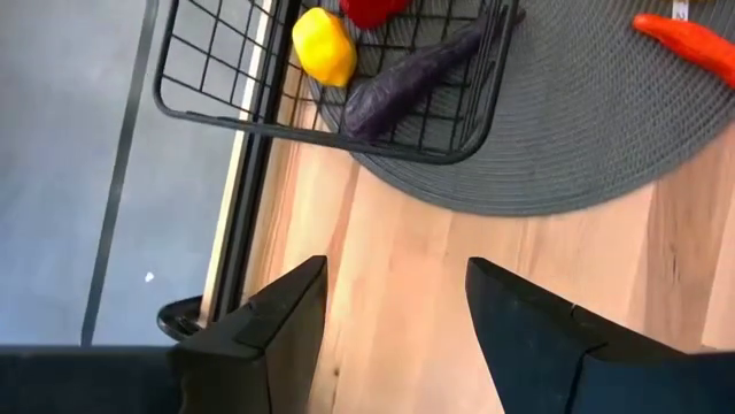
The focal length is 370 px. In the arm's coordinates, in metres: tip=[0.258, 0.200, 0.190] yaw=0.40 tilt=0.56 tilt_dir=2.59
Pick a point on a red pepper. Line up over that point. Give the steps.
Red pepper: pixel (687, 38)
Where the gripper would land: (469, 256)
Error right in the picture ≈ 0.149 m
Error up in the picture ≈ 0.147 m
Picture right, in the arm's axes = (cos(yaw), sin(yaw)) = (cos(0.40), sin(0.40)) = (0.921, 0.389)
Picture up, in the arm's axes = (-sin(yaw), cos(yaw)) = (-0.389, 0.921)
Move = error right × picture right + error up × picture up = 0.149 × (0.921, 0.389) + 0.147 × (-0.389, 0.921) = (0.080, 0.193) m
Target = tip + move = (0.258, 0.200) + (0.080, 0.193) = (0.338, 0.393) m
Length of the move = √(0.080² + 0.193²) = 0.209 m
Already lined up (within 0.02 m)? 0.209 ≥ 0.02, so no
